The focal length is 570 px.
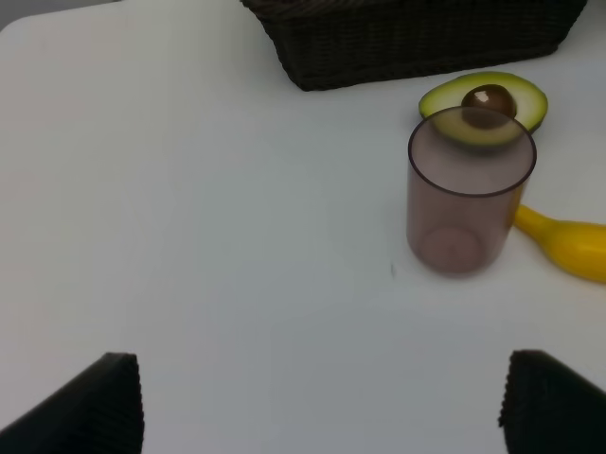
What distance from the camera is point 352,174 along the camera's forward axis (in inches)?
16.83

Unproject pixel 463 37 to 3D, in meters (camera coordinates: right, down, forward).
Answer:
(0.128, -0.148, 0.460)

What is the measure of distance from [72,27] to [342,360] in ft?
1.35

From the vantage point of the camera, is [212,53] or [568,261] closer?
[568,261]

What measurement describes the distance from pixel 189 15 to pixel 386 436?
0.42 meters

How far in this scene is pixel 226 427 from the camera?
325 mm

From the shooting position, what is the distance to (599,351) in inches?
13.18

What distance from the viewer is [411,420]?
32.0cm

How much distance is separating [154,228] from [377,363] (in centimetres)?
18.1

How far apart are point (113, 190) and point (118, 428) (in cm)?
35.1

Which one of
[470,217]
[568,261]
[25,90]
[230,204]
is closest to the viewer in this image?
[470,217]

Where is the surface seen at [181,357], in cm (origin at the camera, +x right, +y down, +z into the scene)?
(-7.3, 8.1, 35.0)

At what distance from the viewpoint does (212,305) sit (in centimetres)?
37.0

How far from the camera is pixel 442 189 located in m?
0.30

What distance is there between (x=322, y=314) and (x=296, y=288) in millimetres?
25

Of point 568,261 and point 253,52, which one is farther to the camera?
point 253,52

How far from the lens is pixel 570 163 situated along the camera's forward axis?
421 millimetres

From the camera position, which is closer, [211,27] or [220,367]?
[220,367]

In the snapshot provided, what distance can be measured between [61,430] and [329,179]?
0.35 meters

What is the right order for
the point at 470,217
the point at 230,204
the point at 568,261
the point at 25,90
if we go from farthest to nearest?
the point at 25,90 > the point at 230,204 > the point at 568,261 > the point at 470,217

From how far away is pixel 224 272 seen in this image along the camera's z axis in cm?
38.3

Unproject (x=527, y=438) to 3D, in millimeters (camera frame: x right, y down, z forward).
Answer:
(40, 39, 104)

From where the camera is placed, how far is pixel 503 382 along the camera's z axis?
32.9cm
